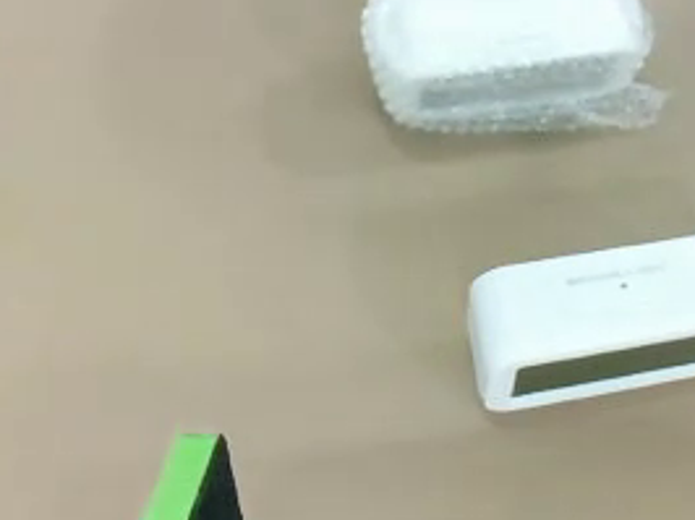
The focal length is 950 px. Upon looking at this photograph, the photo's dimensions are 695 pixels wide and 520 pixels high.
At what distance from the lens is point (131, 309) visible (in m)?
0.512

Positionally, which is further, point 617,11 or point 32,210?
point 32,210

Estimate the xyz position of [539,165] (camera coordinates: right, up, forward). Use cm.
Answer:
(11.0, 5.4, 53.6)

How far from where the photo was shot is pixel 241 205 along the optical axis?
538 mm

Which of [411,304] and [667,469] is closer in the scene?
[667,469]

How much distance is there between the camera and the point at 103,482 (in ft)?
1.545

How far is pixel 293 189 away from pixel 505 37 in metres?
0.148

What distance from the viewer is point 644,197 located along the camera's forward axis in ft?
1.715

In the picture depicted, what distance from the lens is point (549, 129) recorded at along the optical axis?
54.9 centimetres

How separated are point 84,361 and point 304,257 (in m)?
0.133

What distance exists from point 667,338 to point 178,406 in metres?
0.246

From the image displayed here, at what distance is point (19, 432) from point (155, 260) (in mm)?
122

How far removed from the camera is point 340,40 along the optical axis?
0.586 m

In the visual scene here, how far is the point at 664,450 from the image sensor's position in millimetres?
456

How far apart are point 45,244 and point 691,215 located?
1.215 ft

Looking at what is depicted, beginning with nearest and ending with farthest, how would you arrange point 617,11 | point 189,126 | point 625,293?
point 625,293, point 617,11, point 189,126

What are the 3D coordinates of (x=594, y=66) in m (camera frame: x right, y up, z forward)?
(0.132, 0.104, 0.493)

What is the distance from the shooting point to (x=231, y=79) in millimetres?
577

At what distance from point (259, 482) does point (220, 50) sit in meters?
0.273

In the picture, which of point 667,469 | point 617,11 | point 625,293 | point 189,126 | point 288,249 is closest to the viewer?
point 625,293

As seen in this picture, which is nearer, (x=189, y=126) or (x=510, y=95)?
(x=510, y=95)

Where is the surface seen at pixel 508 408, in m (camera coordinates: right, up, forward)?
(0.079, -0.075, 0.470)

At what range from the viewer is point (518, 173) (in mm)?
535
